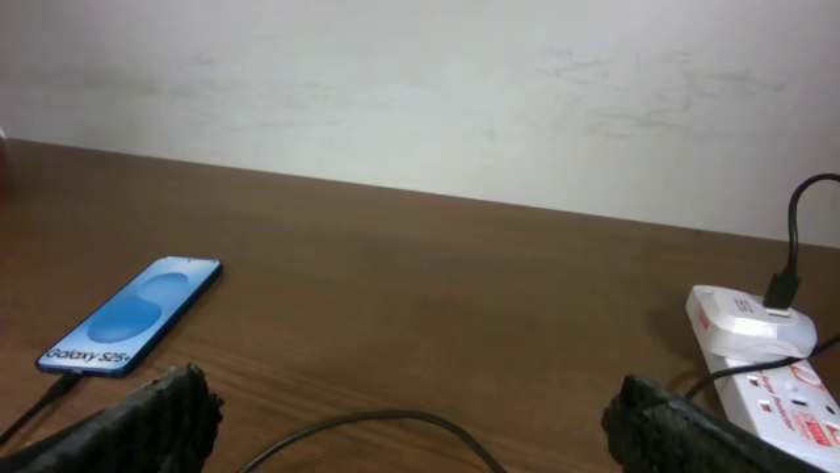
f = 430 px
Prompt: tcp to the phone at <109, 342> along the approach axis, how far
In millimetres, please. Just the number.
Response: 201

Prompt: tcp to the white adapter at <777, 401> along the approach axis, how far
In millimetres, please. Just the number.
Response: 140

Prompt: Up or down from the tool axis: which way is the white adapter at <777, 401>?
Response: down

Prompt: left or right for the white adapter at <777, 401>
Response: right

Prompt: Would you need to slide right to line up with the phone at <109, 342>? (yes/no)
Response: no

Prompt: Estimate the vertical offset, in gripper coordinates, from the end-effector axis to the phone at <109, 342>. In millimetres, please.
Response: down: 149

